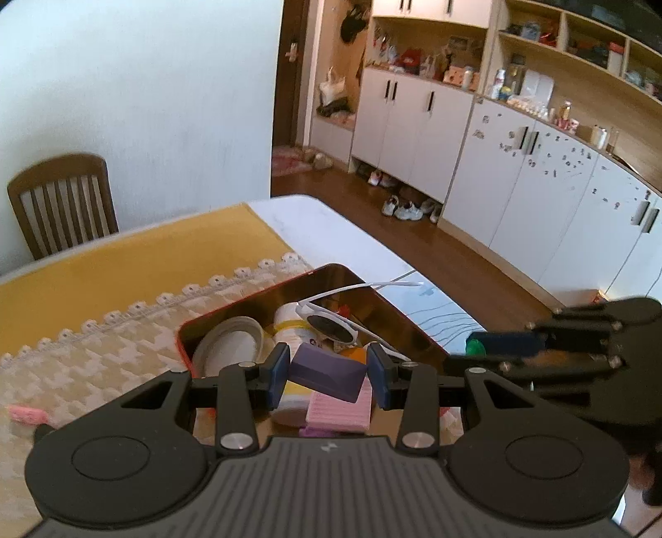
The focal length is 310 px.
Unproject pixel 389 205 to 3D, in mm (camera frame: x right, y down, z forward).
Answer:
(422, -498, 2089)

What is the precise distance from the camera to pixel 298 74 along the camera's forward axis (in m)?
2.52

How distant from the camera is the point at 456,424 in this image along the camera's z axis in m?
0.26

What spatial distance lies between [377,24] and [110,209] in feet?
7.53

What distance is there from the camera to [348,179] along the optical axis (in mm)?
2553

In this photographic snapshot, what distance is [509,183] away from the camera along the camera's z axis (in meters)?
1.53

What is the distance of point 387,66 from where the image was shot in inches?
78.92

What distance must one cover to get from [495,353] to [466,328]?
0.19 metres

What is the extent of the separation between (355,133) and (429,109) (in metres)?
0.77

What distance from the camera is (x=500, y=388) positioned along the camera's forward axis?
3.16 inches

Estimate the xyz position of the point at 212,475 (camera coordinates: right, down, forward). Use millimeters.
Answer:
(-23, 39, 49)

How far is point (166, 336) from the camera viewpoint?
29.7cm

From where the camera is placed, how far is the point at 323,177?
2.55 m

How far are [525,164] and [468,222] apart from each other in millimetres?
561

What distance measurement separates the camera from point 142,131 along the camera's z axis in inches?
33.37

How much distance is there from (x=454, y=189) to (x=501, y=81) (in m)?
0.82

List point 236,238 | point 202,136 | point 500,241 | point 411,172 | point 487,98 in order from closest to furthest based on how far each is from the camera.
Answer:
point 236,238
point 202,136
point 487,98
point 500,241
point 411,172

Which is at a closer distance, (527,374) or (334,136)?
(527,374)

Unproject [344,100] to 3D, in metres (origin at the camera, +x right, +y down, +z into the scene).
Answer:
(0.161, -1.712, 2.662)

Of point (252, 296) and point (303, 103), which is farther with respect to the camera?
point (303, 103)

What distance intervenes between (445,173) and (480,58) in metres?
0.93

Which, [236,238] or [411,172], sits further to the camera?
[411,172]

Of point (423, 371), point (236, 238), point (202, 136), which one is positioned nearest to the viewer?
point (423, 371)
